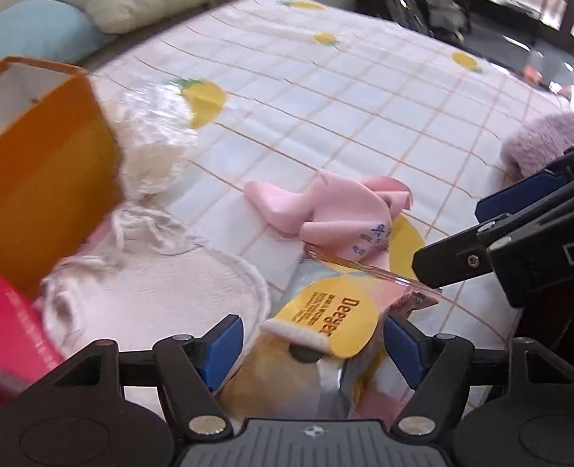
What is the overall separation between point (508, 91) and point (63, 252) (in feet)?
1.593

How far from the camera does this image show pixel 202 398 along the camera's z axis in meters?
0.070

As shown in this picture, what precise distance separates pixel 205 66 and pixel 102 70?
17.0cm

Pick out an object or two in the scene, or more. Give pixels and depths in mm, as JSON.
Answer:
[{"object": "crumpled pink cloth", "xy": [336, 209], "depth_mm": 219}, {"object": "orange box", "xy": [26, 166], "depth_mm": 176}, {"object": "bed", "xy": [360, 109], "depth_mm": 322}, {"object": "yellow Deeyeo packet", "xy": [329, 321], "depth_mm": 143}]

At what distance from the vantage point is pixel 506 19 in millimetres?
1418

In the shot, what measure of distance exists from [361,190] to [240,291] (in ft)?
0.318

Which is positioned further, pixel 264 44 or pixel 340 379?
pixel 264 44

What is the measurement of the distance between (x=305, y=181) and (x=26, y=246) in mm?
211

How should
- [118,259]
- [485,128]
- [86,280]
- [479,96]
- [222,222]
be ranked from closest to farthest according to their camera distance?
[86,280]
[118,259]
[222,222]
[485,128]
[479,96]

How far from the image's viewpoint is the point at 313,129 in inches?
12.08

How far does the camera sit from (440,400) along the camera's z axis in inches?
2.54

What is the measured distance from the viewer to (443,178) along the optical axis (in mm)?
264

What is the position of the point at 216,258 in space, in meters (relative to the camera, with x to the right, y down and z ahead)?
(-0.047, 0.016, 0.233)

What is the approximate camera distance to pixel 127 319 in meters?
0.199

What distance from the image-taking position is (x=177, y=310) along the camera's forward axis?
0.208 meters

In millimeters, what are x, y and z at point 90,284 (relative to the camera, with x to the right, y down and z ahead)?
(-128, 32, 204)

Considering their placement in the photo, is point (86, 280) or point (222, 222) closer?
point (86, 280)

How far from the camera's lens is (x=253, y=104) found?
33.5 centimetres
